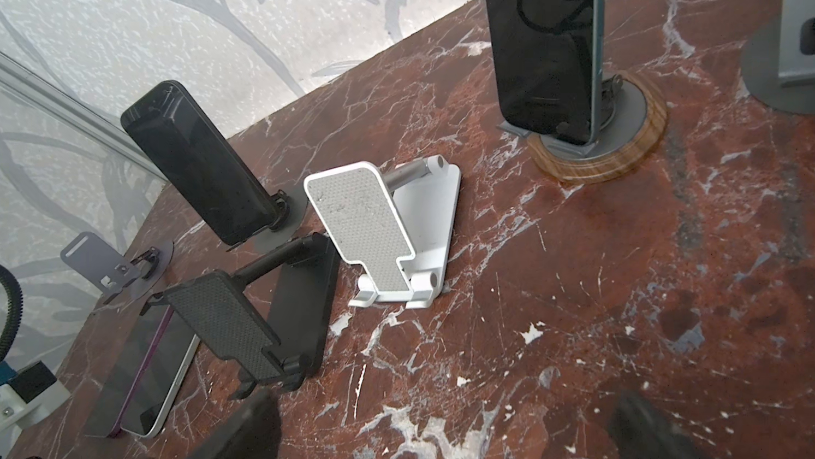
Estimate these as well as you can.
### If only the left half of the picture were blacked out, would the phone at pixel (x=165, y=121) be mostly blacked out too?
yes

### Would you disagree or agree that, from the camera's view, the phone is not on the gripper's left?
disagree

